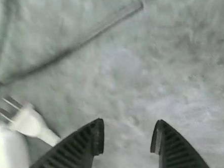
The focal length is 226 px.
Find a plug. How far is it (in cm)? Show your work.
Location: (32, 122)
Endpoints: (24, 134), (34, 109)
Size in pixels = sqrt((34 - 24)^2 + (134 - 109)^2) = 27 px
True size ≈ 2.2 cm
Depth = focal length * true size / size in pixels = 226 * 2.2 / 27 = 18.4 cm
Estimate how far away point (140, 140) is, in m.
0.188
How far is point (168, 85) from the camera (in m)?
0.171
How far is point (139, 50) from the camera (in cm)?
16.3
